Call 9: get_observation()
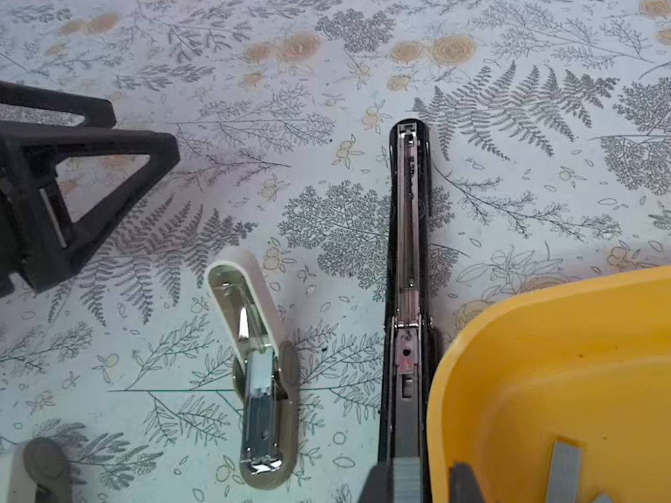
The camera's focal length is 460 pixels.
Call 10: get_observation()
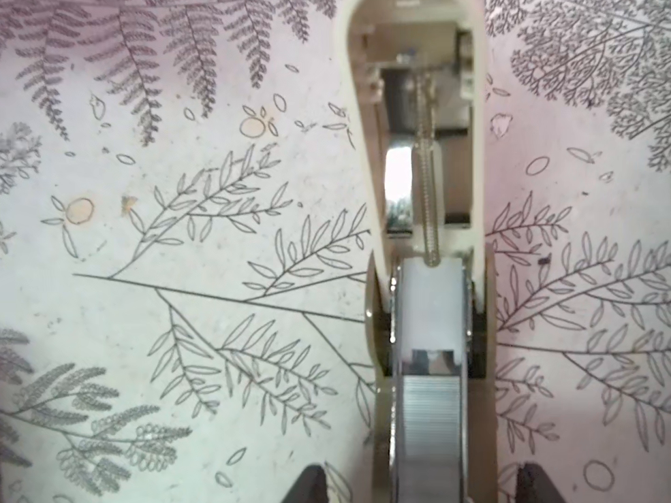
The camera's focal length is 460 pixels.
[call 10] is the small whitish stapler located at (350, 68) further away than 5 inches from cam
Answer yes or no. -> no
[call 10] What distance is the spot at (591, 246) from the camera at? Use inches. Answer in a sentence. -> Along the camera's viewing axis, the spot at (591, 246) is 4.3 inches out.
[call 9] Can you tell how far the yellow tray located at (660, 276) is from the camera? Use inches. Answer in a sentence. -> The distance between the lens and the yellow tray located at (660, 276) is 6.5 inches.
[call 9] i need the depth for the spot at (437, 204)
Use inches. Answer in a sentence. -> The depth of the spot at (437, 204) is 11.8 inches.
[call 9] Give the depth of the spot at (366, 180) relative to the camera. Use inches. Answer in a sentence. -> By my estimate, the spot at (366, 180) is 13.0 inches from the camera.
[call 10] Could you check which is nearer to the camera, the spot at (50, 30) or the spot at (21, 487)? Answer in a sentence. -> Comparing how far the spot at (50, 30) and the spot at (21, 487) are from the camera, the nearer is the spot at (21, 487).
